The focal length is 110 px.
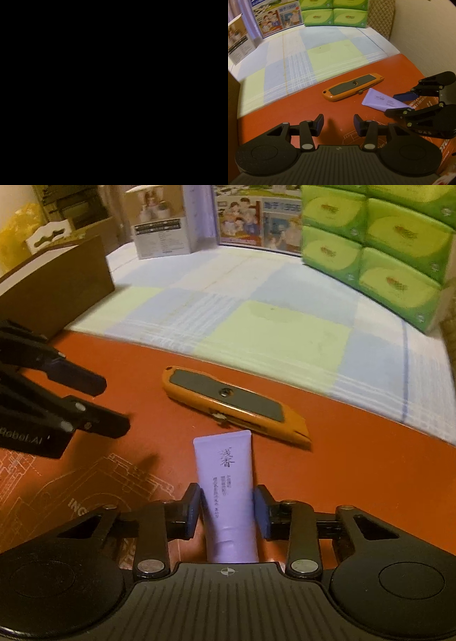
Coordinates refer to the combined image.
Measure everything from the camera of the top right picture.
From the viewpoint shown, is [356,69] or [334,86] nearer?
[334,86]

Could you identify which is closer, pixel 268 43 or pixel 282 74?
pixel 282 74

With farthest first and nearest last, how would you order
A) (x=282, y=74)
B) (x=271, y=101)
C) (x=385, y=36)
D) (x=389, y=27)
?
(x=385, y=36) > (x=389, y=27) > (x=282, y=74) > (x=271, y=101)

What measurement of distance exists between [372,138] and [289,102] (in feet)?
0.660

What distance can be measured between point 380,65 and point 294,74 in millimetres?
234

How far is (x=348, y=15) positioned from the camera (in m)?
0.337

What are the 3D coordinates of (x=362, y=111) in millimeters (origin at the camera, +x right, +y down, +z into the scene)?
(47, 42, 209)

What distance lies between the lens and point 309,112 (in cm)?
20.8

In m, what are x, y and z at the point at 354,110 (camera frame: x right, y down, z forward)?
(0.030, 0.040, 0.210)

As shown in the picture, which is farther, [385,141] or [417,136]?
[385,141]

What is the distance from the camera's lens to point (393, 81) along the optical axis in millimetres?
247

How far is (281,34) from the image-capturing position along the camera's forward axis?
0.375 metres

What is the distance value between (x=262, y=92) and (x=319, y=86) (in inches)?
6.27

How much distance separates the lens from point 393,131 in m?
0.075

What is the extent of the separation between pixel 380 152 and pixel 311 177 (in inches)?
1.67

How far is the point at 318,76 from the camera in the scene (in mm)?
253

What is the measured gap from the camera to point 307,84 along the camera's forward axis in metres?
0.241

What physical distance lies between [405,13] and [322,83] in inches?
32.35

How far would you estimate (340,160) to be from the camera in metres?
0.049

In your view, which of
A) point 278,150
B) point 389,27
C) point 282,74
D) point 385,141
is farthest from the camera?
point 389,27

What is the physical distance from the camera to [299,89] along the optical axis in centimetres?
23.5

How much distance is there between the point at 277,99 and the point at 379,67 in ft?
0.888

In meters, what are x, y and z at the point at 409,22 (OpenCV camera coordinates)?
(0.522, -0.508, 0.533)
